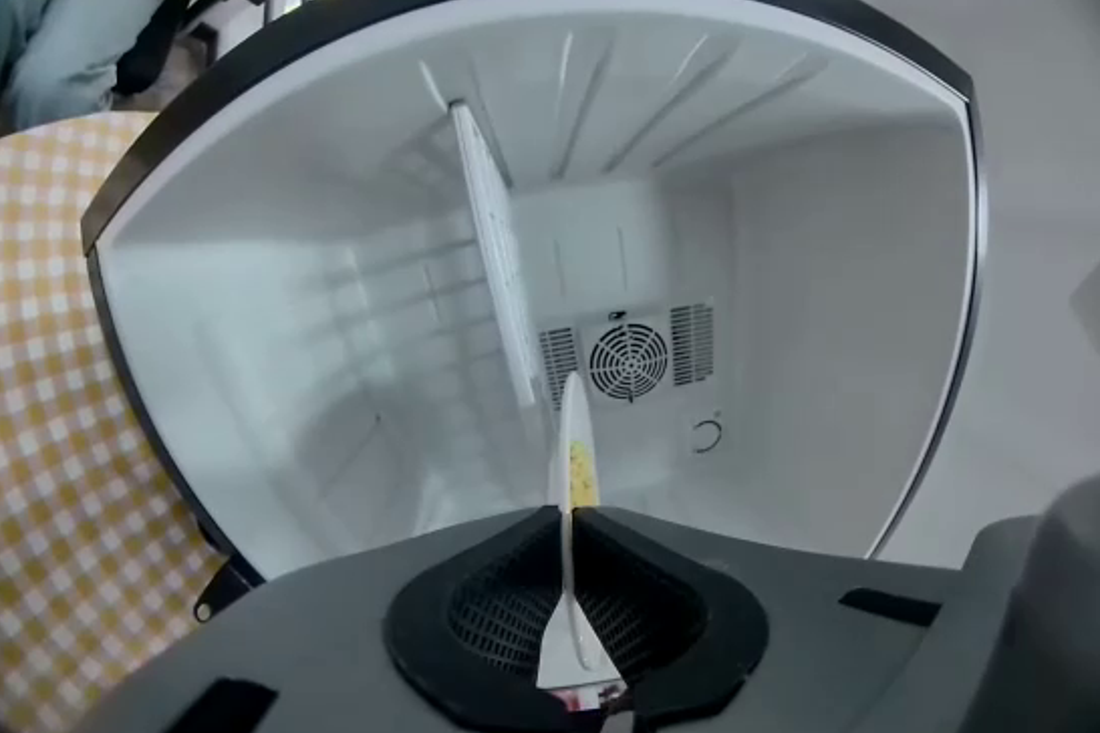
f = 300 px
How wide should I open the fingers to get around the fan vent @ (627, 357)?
82 millimeters
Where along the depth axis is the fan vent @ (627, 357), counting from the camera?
299 millimeters
